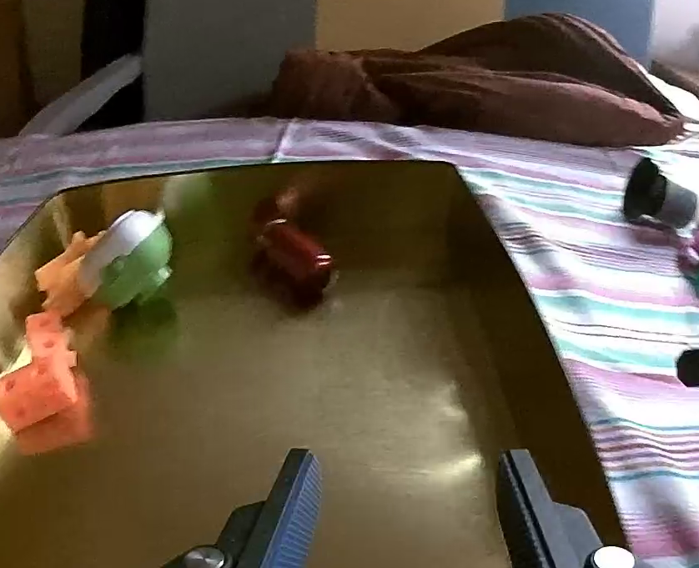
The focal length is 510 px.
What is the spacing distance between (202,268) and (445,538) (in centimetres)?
21.6

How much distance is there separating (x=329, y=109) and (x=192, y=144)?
0.502ft

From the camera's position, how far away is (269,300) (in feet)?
0.935

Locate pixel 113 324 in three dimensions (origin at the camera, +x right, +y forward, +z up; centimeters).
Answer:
(-13.6, 27.1, -2.1)

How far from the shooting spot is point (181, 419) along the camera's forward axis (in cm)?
21.9

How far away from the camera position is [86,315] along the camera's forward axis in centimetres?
27.7

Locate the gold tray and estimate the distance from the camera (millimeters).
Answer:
(436, 410), 222 millimeters

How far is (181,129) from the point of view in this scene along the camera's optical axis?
1.749ft

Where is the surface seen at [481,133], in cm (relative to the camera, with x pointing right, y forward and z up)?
(13.9, 52.4, 16.5)

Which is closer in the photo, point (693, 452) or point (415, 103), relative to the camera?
point (693, 452)

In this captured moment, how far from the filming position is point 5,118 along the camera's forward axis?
1.105 meters

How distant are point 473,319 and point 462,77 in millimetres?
370

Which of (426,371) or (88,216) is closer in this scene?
(426,371)

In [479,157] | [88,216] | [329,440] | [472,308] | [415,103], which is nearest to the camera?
[329,440]

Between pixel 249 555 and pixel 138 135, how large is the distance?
0.545 metres

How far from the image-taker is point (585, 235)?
0.364 metres

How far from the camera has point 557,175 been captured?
454mm

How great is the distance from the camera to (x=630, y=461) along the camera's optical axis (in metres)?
0.191
